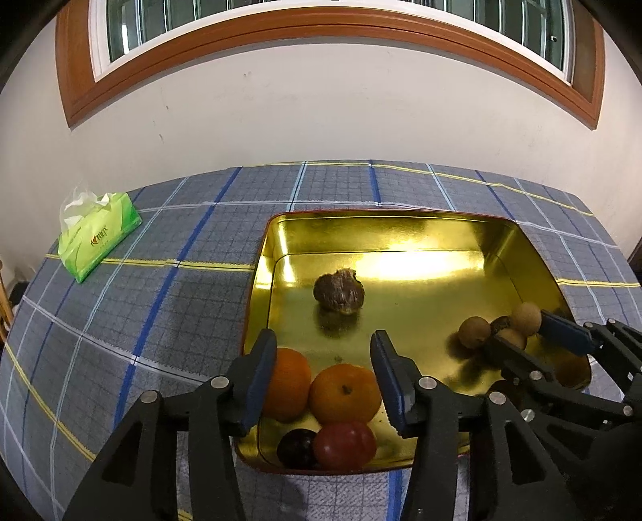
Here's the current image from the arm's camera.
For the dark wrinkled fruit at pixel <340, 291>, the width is 3 centimeters.
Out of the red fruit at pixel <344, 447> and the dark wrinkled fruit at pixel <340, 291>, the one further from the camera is the dark wrinkled fruit.
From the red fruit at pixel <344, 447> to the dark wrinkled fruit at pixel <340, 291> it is 10 centimeters.
